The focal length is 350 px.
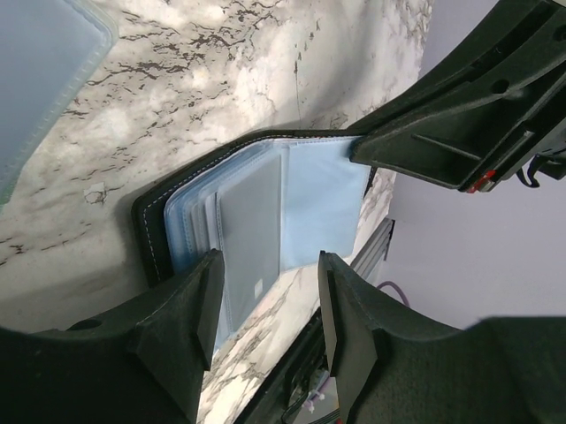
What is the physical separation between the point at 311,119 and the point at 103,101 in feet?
0.498

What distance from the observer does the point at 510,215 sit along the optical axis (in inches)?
21.99

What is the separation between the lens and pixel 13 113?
6.4cm

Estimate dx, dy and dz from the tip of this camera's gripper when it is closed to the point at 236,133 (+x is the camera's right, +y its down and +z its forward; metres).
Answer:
(-0.017, -0.058, 0.016)

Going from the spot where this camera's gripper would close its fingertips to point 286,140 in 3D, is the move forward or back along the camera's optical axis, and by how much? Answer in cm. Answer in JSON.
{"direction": "forward", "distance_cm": 3.2}

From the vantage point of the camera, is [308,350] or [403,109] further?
[308,350]

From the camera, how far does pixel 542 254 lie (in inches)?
21.81

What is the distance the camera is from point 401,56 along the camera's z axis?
399mm

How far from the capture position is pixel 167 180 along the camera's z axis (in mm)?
130

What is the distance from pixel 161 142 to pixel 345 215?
0.450 ft

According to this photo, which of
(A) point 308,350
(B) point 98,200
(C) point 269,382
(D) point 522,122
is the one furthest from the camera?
(A) point 308,350

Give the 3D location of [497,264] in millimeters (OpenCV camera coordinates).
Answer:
(367, 84, 596)

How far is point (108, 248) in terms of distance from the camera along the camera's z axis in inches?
4.66

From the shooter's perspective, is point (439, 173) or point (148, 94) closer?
point (148, 94)

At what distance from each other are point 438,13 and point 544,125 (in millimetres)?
401

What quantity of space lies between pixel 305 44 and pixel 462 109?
0.307ft

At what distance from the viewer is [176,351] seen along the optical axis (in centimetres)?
9.2

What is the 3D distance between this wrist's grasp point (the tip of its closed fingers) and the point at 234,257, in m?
0.026

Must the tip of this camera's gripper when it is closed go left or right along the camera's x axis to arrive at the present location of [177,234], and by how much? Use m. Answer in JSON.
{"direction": "left", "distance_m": 0.034}

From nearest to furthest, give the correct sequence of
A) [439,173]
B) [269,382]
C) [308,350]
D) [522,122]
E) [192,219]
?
[192,219], [522,122], [439,173], [269,382], [308,350]

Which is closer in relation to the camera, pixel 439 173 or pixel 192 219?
pixel 192 219

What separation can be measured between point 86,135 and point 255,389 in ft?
0.817

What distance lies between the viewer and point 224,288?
16.7 cm

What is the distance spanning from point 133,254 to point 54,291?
0.029 m

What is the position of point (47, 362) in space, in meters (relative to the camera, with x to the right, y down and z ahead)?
(-0.033, 0.020, 0.047)

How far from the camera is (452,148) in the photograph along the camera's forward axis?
0.659ft

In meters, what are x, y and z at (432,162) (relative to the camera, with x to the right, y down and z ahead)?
(0.091, -0.034, 0.214)
